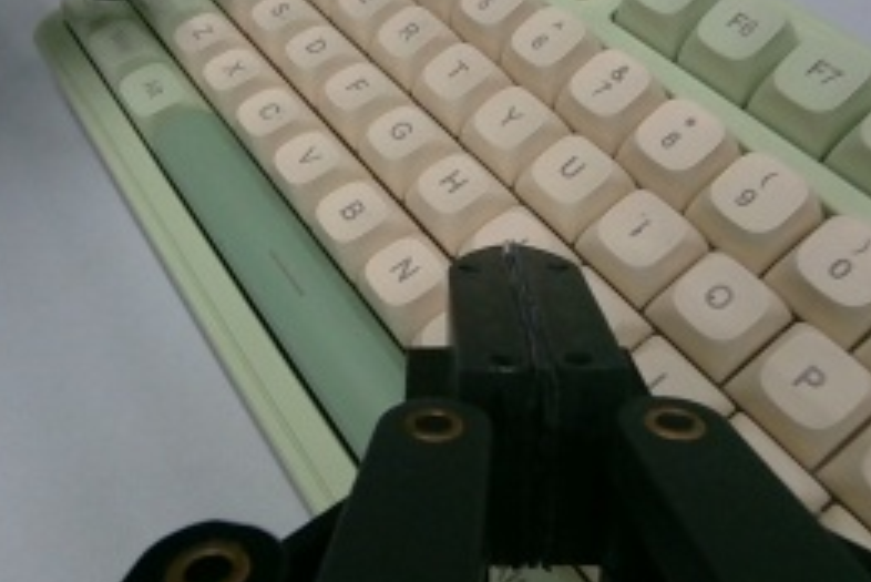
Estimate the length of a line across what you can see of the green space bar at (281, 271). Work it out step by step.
True size ~ 1.7 cm
Endpoints: (248, 296), (318, 245)
Size in the image = sqrt((318 - 248)**2 + (296 - 245)**2) = 87 px
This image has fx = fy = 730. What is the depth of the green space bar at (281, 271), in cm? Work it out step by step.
Distance = focal length * true size / size in the image = 730 * 1.7 / 87 = 14.3 cm
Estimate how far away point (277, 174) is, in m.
0.159
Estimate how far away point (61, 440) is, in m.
0.166
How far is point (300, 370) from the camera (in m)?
0.137
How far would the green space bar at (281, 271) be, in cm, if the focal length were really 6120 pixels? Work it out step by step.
Distance = focal length * true size / size in the image = 6120 * 1.7 / 87 = 119.6 cm
